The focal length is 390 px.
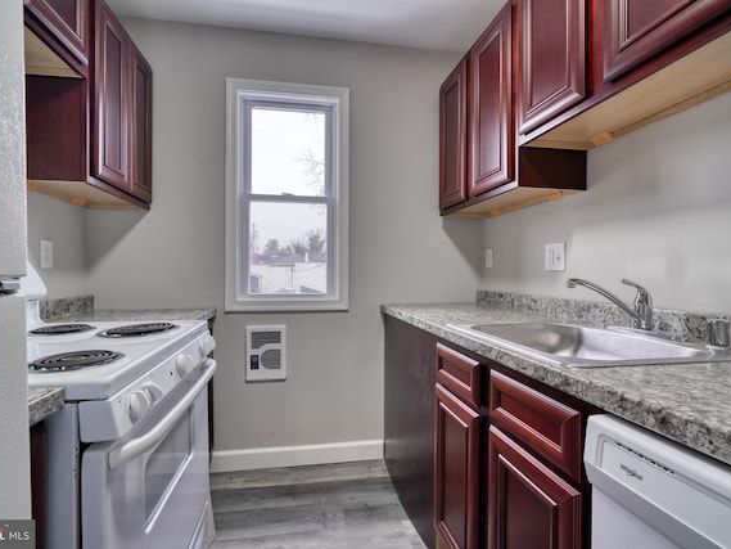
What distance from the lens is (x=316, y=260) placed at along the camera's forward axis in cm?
236

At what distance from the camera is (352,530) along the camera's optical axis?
1711 millimetres

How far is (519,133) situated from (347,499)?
1.86 m

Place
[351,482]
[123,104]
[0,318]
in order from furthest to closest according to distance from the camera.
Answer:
1. [351,482]
2. [123,104]
3. [0,318]

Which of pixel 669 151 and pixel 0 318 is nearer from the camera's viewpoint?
pixel 0 318

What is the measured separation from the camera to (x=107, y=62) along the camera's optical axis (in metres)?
1.59

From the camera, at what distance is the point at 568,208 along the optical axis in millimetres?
1746

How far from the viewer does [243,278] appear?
2240mm

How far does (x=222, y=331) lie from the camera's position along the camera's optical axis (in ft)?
7.19

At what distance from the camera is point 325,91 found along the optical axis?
228cm

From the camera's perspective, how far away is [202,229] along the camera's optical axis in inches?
85.6

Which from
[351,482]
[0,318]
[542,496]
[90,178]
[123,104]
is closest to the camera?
[0,318]

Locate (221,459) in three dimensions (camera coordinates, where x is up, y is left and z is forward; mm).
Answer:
(-1044, 814, 2179)

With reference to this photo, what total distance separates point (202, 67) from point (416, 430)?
2223 mm

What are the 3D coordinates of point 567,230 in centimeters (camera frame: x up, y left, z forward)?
(19, -90, 175)

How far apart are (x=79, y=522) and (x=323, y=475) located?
5.25 ft

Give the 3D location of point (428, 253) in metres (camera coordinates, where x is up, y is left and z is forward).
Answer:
(0.13, -0.39, 2.43)

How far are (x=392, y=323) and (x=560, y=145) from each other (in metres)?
1.19

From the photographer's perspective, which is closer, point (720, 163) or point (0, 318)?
point (0, 318)

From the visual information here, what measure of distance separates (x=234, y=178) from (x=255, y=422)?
1405mm

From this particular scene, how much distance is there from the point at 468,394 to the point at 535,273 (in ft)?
3.23

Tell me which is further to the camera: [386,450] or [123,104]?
[386,450]

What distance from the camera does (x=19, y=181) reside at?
51cm
